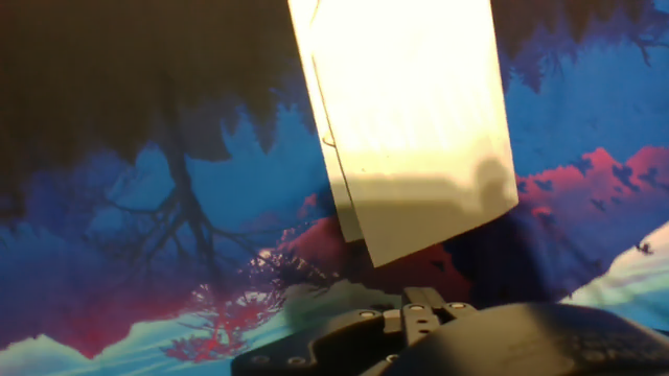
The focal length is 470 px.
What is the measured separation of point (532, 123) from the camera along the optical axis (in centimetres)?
38.1

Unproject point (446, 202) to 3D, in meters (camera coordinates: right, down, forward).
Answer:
(0.078, 0.009, 0.348)

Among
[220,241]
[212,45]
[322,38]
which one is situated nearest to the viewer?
[322,38]

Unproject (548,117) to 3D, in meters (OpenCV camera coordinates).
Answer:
(0.166, -0.058, 0.381)

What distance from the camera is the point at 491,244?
15.64 inches

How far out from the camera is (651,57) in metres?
0.376

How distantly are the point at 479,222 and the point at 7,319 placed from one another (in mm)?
391

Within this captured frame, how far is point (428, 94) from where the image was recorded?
34.5cm

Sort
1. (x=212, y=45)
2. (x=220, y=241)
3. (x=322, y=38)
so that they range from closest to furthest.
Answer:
1. (x=322, y=38)
2. (x=212, y=45)
3. (x=220, y=241)

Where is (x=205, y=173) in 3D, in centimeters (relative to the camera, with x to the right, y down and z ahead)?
(-10.8, -1.3, 37.7)

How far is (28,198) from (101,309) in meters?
0.106

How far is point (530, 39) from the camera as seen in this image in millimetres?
370

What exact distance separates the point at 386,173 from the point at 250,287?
0.155 meters

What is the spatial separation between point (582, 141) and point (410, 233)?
0.170 metres

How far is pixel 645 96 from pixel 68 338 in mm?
513

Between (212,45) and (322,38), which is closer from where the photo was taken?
(322,38)

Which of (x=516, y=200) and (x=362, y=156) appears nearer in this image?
(x=362, y=156)

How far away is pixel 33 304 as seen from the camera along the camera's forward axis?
39.0 cm

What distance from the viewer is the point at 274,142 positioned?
0.376m

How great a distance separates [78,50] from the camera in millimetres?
358

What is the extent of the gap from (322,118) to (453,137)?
0.336ft

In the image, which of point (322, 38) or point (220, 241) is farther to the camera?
point (220, 241)

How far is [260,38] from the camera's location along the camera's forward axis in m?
0.362
